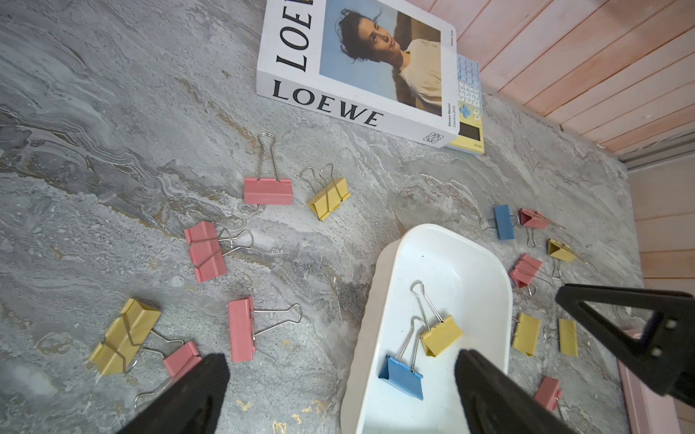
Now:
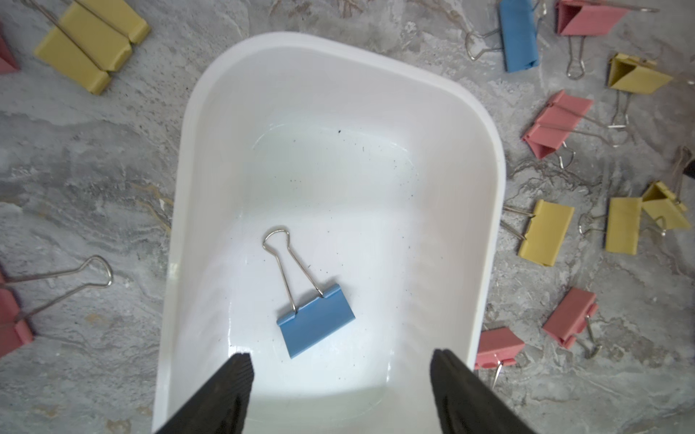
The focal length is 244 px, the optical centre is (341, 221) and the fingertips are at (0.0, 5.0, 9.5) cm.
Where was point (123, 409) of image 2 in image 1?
[284, 414]
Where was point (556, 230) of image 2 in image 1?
[532, 333]
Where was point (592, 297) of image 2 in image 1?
[558, 383]
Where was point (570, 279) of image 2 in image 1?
[543, 370]
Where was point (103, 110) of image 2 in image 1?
[319, 228]
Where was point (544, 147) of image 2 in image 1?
[520, 282]
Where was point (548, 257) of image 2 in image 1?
[530, 350]
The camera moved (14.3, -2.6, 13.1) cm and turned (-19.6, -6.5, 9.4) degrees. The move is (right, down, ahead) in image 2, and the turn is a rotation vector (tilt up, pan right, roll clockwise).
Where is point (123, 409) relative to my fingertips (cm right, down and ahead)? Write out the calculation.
Match in image 1: (284, 414)
Lens distortion: small
With the camera's turn undone = (284, 414) rotated by (19.6, 6.5, -9.4) degrees = (340, 306)
Shift in x = 340 - 123 = 217 px
Pixels from centre = 340 - 341 = -1 px
Depth = (focal length * move right - pixels from centre * move ahead) / shift = (244 * 14.3 - (-1) * 13.1) / 217 = (3489.2 - (-13.1)) / 217 = 3502.3 / 217 = 16.1 cm
Right of the camera ≈ -14.4 cm
Down from the camera ≈ 11.7 cm
From the fingertips = (right, down, depth) - fingertips = (-14.4, 11.7, 16.1) - (0.0, 5.0, 9.5) = (-14.4, 6.7, 6.6) cm
Between the fingers? no
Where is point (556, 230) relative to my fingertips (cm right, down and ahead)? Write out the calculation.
Match in image 1: (532, 333)
Lens distortion: small, but non-square pixels can throw off triangulation
Depth by eye ≈ 20.7 cm
Right of the camera ≈ 18.4 cm
Down from the camera ≈ 0.6 cm
From the fingertips = (right, down, depth) - fingertips = (18.4, 0.6, 20.7) - (0.0, 5.0, 9.5) = (18.4, -4.4, 11.2) cm
Between the fingers? no
